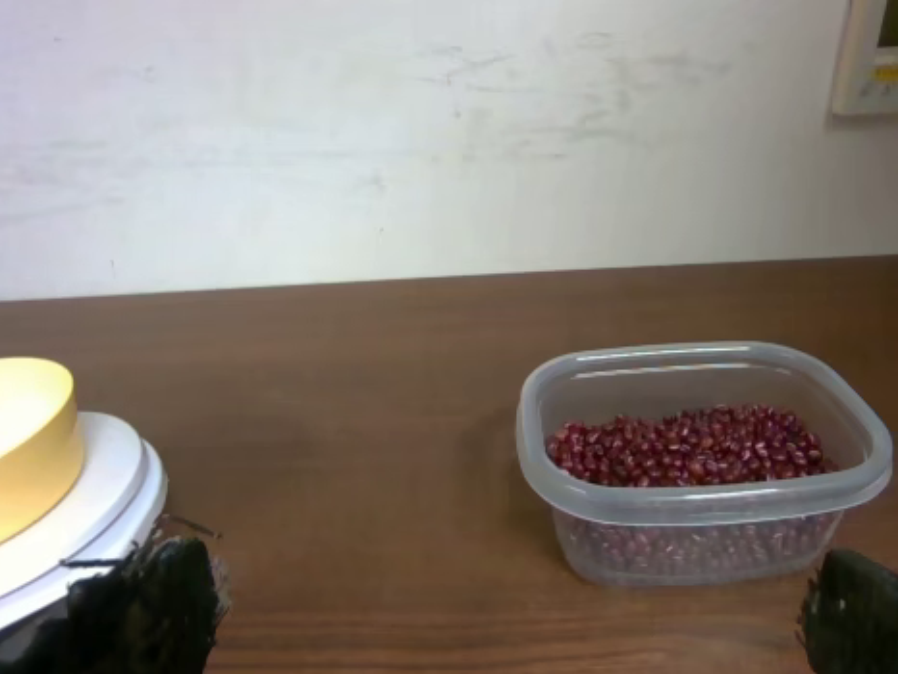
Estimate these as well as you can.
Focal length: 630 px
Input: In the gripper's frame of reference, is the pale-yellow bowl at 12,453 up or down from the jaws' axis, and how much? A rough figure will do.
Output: down by 8cm
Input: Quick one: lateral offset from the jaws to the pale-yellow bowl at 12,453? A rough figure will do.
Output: left by 22cm
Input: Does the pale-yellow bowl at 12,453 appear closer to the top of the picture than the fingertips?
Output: yes
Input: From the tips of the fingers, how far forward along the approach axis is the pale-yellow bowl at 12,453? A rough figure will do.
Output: approx. 15cm
